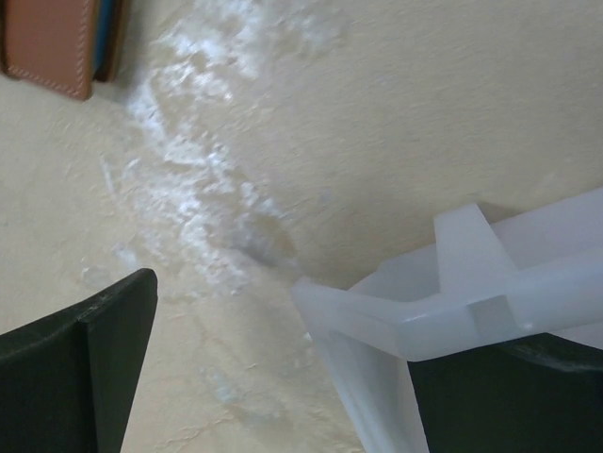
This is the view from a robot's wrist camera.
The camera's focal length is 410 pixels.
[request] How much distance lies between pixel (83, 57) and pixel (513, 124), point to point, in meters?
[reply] That's roughly 0.153 meters.
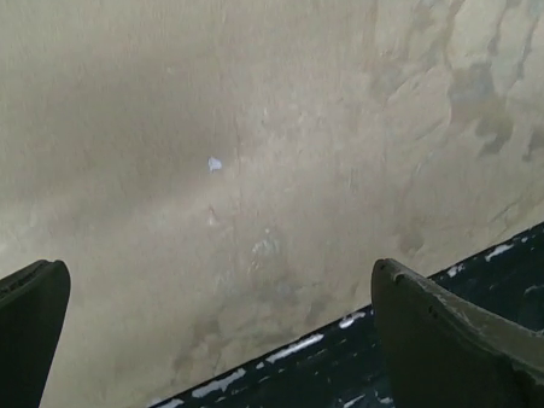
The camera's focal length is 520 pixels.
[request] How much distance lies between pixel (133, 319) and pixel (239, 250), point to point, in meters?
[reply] That's roughly 0.052 meters.
